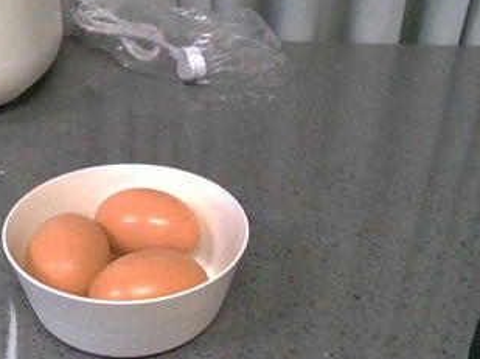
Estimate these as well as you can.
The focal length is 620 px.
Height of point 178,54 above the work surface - 2.0 cm
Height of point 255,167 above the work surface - 0.0 cm
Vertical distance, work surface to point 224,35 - 4.4 cm
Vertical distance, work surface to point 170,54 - 1.8 cm
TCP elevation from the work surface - 14.6 cm
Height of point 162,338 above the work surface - 1.7 cm
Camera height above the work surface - 21.7 cm
